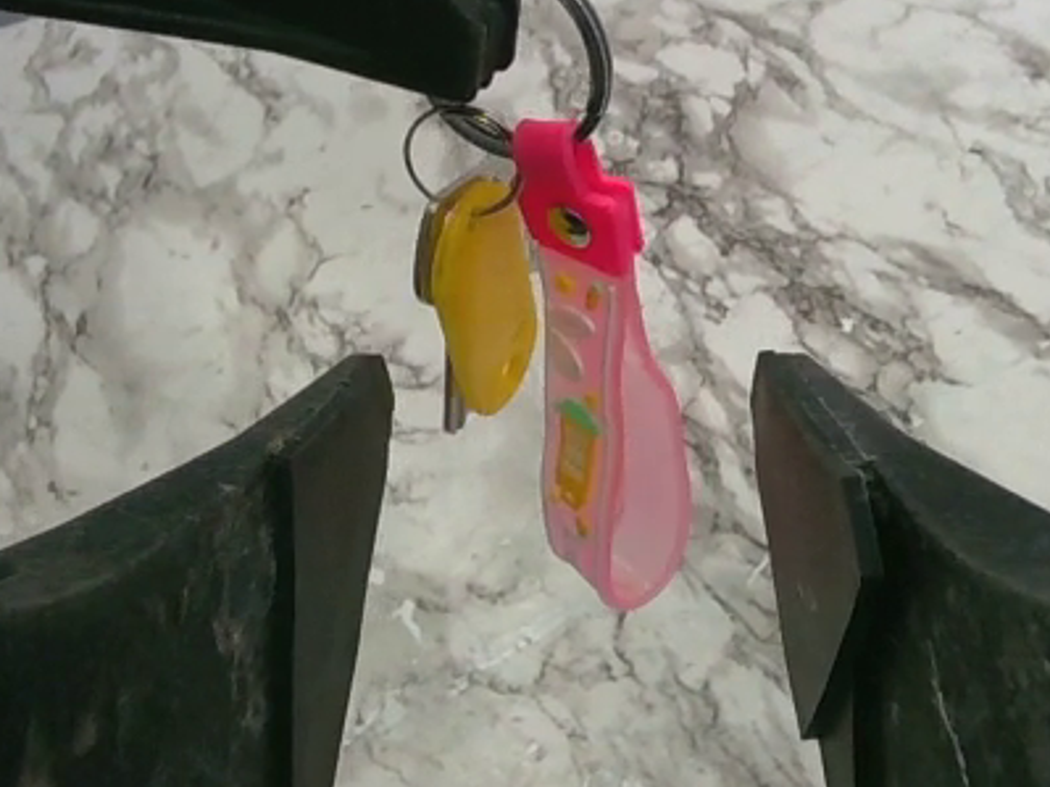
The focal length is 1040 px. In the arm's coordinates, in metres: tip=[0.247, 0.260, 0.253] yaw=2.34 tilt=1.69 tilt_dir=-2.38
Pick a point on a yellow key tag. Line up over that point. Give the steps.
Yellow key tag: at (482, 264)
Going straight down, the gripper lands at: (576, 509)
Gap right in the image ~ -0.014 m
Gap up in the image ~ 0.013 m
Image right, in the arm's axes = (cos(yaw), sin(yaw)) = (cos(2.34), sin(2.34)) = (-0.696, 0.718)
Image up, in the arm's axes = (-sin(yaw), cos(yaw)) = (-0.718, -0.696)
Move = gap right * image right + gap up * image up = -0.014 * (-0.696, 0.718) + 0.013 * (-0.718, -0.696) = (0.000, -0.019) m
Target = tip + move = (0.247, 0.260) + (0.000, -0.019) = (0.247, 0.241) m
Length of the move = sqrt(0.000**2 + (-0.019)**2) = 0.019 m
Lined up before moving (within 0.02 m)? 0.019 < 0.02, so yes
